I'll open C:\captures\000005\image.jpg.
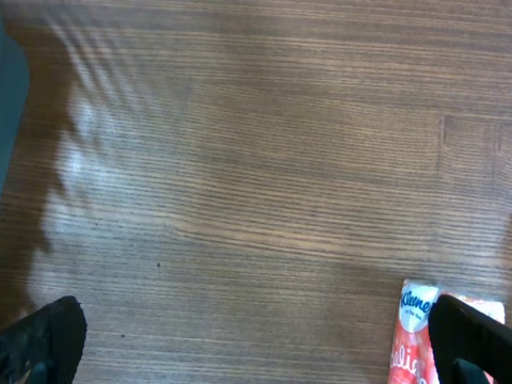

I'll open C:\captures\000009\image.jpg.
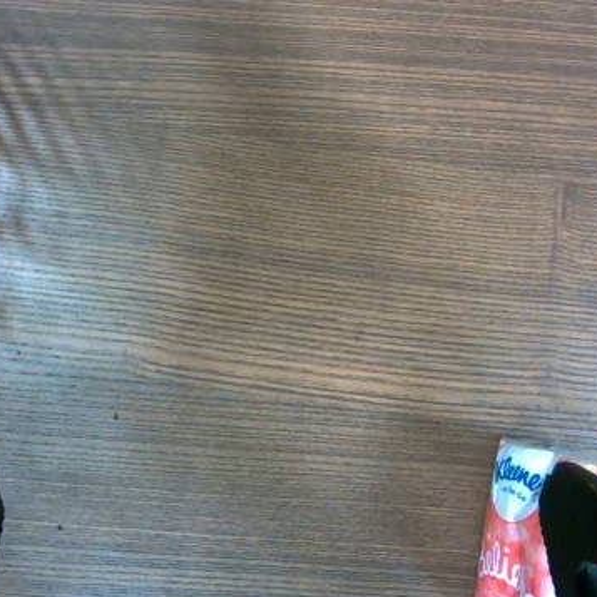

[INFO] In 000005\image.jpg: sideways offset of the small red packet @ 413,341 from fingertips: 3.1 inches to the right
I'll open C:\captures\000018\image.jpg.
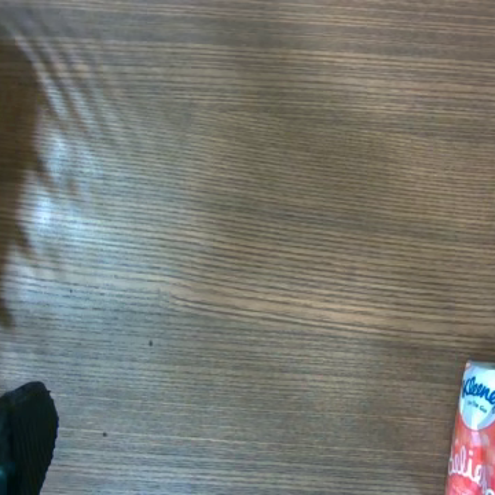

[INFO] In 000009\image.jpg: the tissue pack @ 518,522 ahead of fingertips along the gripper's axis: 2.2 inches
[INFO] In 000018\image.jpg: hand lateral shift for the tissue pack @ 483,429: 3.2 inches to the right
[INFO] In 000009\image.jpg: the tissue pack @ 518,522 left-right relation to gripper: Right
